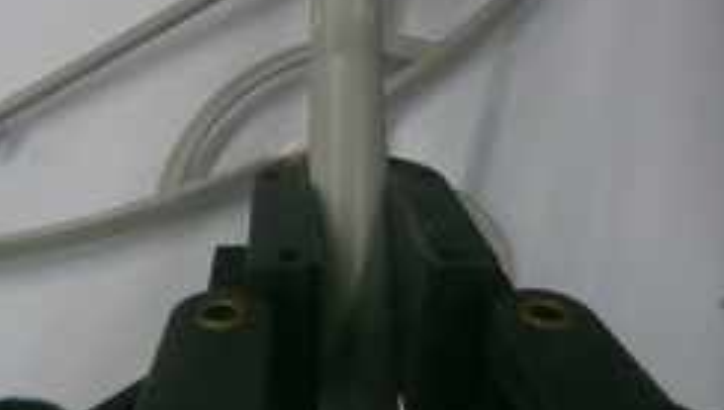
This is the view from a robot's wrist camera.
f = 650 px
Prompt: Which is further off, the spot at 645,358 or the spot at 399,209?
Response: The spot at 645,358

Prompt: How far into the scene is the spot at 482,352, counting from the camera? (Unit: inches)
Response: Approx. 3.1 inches

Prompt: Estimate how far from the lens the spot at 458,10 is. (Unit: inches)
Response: Approx. 10.5 inches

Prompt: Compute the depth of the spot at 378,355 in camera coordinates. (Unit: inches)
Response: Approx. 3.5 inches

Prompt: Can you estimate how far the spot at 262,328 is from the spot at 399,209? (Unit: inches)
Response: Approx. 1.3 inches

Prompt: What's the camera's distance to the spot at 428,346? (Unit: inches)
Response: Approx. 3.1 inches

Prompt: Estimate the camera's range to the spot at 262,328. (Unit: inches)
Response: Approx. 2.7 inches

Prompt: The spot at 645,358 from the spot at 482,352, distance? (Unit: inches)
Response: Approx. 5.2 inches

